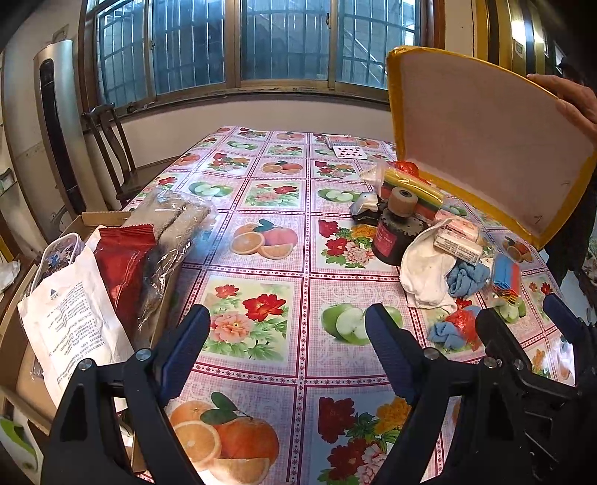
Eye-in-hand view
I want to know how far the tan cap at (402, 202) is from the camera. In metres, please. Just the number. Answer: 0.225
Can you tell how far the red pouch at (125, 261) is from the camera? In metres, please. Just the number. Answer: 0.166
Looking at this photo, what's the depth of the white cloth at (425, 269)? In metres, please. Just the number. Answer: 0.217
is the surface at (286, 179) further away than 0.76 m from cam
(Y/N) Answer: N
